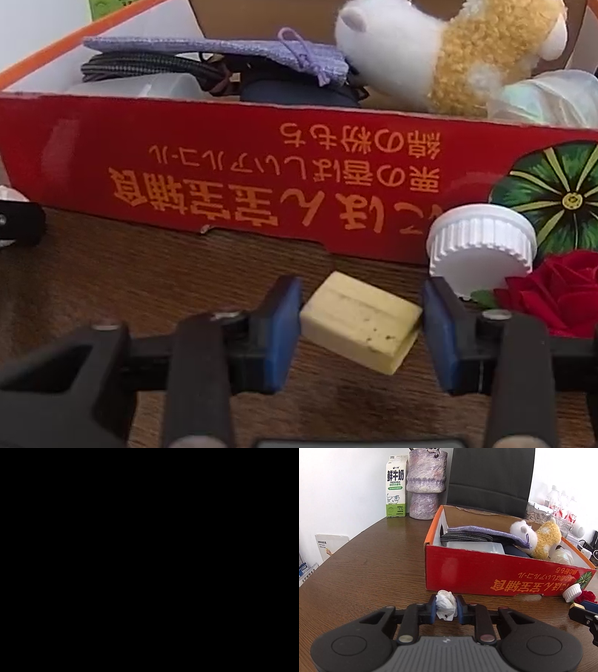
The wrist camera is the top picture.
- Measure the width of the white bottle cap located at (x=479, y=244) from the image.
- approximately 3.9 cm
- Depth estimate for the yellow eraser-like block located at (x=360, y=320), please.
- approximately 13.7 cm
- Which lies at a shorter distance from the camera: the red fabric rose located at (x=579, y=290) or the box located at (x=285, y=186)?
- the red fabric rose
